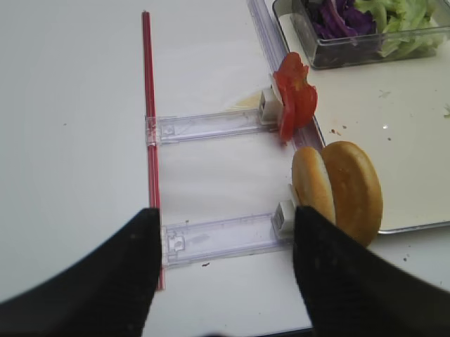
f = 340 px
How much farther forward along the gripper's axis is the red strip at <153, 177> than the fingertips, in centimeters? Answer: Looks like 23.3 centimeters.
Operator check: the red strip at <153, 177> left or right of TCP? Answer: Pretty sure it's left.
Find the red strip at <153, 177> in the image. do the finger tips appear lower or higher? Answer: In the image, the finger tips appear lower than the red strip at <153, 177>.
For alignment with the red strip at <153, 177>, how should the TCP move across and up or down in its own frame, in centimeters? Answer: Shift 7.7 centimeters to the left and 9.0 centimeters down.
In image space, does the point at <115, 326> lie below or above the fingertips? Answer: The point at <115, 326> appears below the fingertips in the image.
